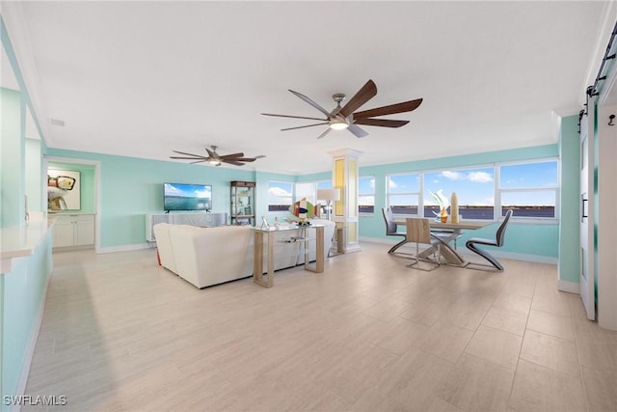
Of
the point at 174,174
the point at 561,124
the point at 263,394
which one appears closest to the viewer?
the point at 263,394

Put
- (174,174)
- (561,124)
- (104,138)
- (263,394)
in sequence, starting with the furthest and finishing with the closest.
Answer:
(174,174), (104,138), (561,124), (263,394)

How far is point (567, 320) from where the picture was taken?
98.0 inches

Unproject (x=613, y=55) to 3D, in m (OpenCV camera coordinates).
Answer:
(2.21, -1.09, 1.85)

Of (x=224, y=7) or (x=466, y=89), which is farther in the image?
(x=466, y=89)

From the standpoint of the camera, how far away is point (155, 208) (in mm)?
6844

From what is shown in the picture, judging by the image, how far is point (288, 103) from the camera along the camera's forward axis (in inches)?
125

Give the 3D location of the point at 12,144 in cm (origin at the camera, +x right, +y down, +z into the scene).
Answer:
(-212, -44, 183)

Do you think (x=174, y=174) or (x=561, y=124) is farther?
(x=174, y=174)

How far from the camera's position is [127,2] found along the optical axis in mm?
1626

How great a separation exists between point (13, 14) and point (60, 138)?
4241 millimetres

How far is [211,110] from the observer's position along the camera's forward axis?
3.47m

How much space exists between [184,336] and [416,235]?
12.9 feet

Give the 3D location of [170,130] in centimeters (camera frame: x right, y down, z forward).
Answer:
(-238, -129, 441)

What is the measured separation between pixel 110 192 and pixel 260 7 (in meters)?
6.35

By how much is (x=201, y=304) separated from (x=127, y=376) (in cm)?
119

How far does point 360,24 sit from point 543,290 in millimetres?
3915

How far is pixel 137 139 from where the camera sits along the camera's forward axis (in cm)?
496

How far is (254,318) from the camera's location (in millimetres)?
2504

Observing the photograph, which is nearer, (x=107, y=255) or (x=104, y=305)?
(x=104, y=305)

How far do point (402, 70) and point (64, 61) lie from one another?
3.06 m

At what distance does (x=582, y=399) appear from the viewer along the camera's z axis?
4.86ft

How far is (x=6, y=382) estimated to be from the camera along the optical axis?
126 centimetres
